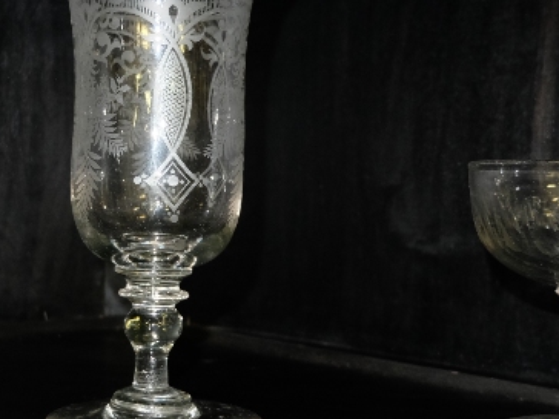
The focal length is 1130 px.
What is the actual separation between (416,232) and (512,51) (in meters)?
0.18

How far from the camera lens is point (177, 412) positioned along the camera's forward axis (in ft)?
2.46

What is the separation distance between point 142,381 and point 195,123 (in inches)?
7.1

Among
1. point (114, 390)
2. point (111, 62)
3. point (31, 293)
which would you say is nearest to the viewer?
point (111, 62)

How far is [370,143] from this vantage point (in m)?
1.05

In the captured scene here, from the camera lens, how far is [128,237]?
722 mm

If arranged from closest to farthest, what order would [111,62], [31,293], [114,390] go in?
1. [111,62]
2. [114,390]
3. [31,293]

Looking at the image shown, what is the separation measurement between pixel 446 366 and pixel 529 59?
0.87ft

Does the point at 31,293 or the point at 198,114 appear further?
the point at 31,293

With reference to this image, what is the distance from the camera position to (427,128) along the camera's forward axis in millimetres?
1005

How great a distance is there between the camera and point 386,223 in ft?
3.40

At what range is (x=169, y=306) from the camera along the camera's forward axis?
735 millimetres

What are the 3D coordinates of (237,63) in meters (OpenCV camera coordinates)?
(-0.03, -0.10, 0.75)

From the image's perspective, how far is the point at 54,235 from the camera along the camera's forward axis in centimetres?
120

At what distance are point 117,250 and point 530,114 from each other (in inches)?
15.1

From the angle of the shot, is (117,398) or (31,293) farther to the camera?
(31,293)

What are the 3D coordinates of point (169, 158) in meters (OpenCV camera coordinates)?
(-0.07, -0.03, 0.71)

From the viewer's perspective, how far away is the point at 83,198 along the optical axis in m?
0.73

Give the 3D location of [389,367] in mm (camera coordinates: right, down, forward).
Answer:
(95, 138, 1003)

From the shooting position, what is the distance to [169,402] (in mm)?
752

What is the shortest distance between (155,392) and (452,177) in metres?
0.36

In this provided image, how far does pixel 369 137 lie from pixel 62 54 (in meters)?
0.36

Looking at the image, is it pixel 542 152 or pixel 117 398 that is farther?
pixel 542 152
